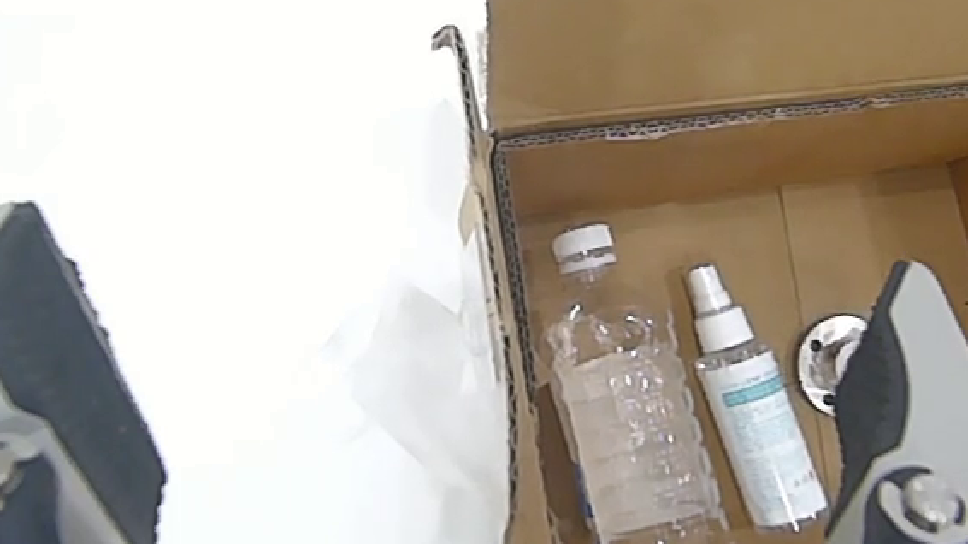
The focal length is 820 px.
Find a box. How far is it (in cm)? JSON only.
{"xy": [809, 23], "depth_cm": 28.2}
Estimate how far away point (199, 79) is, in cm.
45.0
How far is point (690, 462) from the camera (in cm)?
40.1
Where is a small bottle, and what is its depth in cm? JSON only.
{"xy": [763, 443], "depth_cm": 40.9}
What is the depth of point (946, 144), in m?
0.412
